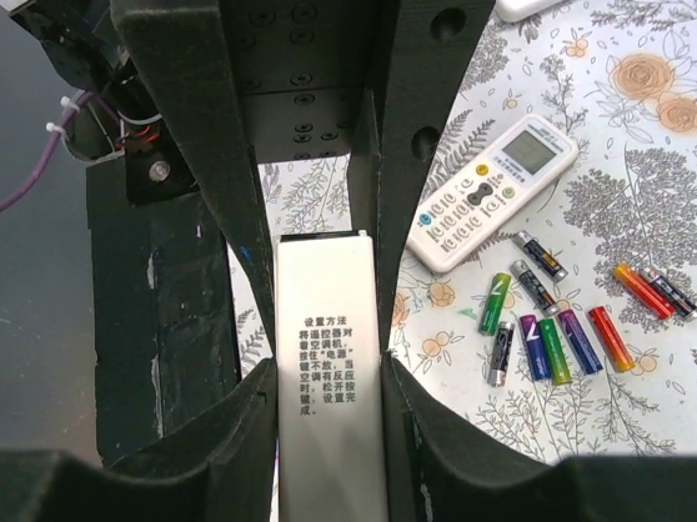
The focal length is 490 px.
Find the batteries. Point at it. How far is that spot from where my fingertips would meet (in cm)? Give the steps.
Where the fingertips would meet: pixel (331, 368), depth ≈ 14.9 cm
Batteries: pixel (548, 331), depth ≈ 31.6 cm
Forward = object depth − fingertip depth = 31.6 − 14.9 = 16.7 cm
Right of the fingertips ≈ 13.9 cm
Down from the fingertips ≈ -0.2 cm
Total distance = √(forward² + right² + down²) = √(16.7² + 13.9² + (-0.2)²) = 21.7 cm
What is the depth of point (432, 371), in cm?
33.5
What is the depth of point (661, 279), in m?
0.310
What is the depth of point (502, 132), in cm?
36.9
